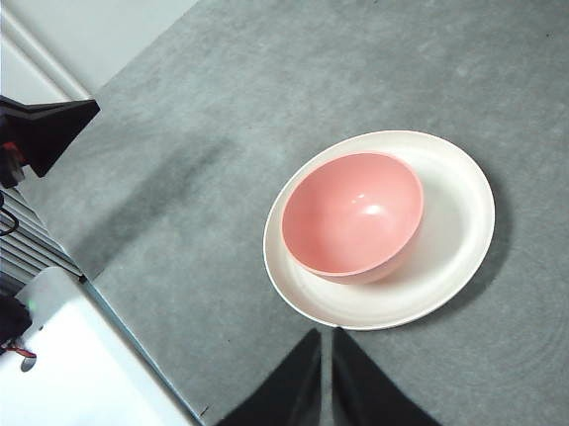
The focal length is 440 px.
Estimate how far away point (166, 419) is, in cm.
37.6
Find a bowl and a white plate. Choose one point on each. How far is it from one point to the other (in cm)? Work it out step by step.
Bowl: pixel (352, 214), depth: about 40.8 cm
White plate: pixel (458, 219), depth: about 37.5 cm
Difference across the image: about 8.7 cm
Depth difference = 40.8 - 37.5 = 3.3 cm
Straight-line distance = sqrt(difference across the image^2 + depth difference^2) = sqrt(8.7^2 + 3.3^2) = 9.3 cm
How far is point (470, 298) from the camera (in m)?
0.34
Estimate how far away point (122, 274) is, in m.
0.49
